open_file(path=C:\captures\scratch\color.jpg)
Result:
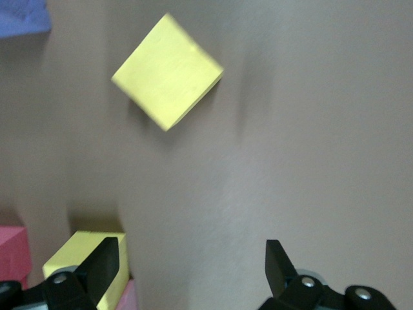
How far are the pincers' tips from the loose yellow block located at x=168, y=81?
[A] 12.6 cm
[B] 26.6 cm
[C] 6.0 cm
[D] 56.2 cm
[A]
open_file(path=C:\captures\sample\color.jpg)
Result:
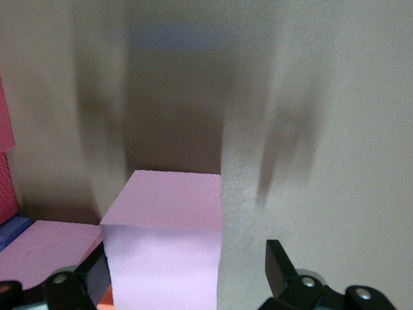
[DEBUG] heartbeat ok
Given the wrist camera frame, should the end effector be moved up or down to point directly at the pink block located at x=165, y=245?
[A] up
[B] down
[A]
